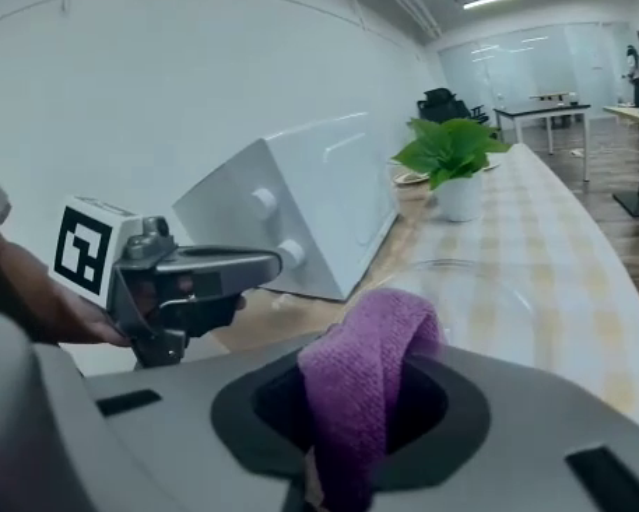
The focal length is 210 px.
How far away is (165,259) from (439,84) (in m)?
5.999

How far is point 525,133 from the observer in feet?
8.286

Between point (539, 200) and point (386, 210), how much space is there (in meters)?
0.323

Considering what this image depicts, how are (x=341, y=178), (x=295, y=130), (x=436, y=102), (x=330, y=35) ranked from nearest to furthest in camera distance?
1. (x=295, y=130)
2. (x=341, y=178)
3. (x=330, y=35)
4. (x=436, y=102)

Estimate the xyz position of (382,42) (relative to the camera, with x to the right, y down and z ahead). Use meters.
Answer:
(0.703, -2.689, 1.794)

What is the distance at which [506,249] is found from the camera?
0.792ft

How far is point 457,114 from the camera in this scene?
1.595 metres

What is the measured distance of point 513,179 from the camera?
0.372 m

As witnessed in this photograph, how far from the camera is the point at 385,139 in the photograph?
6.102 feet

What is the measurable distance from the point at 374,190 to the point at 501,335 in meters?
0.307

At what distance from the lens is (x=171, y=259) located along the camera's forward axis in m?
0.173

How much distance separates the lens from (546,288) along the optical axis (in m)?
0.164

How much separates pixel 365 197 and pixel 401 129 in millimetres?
2483

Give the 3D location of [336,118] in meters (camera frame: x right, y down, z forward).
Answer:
(0.021, -0.216, 0.289)

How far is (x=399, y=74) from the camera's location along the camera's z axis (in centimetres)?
211.2

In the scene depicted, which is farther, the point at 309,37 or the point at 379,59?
the point at 379,59

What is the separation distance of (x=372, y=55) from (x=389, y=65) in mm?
438

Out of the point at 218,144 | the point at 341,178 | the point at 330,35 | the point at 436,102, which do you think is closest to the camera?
the point at 341,178

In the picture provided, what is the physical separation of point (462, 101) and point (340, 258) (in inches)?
217.03

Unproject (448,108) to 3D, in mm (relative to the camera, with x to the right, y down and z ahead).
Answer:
(1291, -1508, 1589)

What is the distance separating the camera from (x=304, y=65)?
1091 millimetres

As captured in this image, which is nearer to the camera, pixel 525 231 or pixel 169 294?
pixel 169 294

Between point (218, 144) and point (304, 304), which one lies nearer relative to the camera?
point (304, 304)
